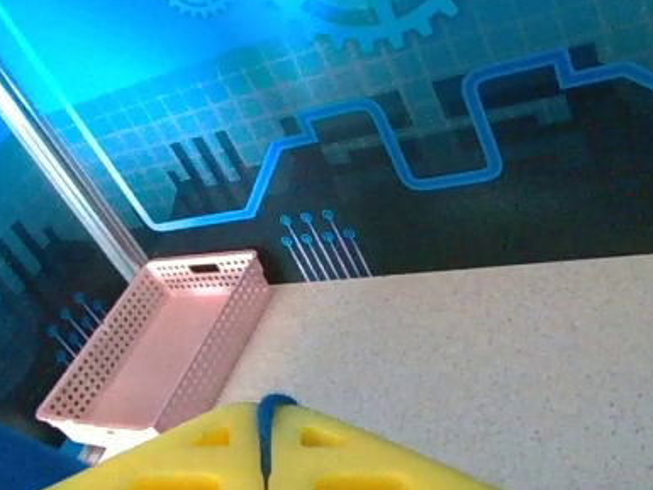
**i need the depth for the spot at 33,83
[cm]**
Depth: 97.1cm.

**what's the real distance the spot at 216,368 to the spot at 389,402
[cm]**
Approximately 26.8cm.

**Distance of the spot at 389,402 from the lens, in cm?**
83.0cm or so.

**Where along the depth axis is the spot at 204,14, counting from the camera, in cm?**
Maybe 79.9cm.

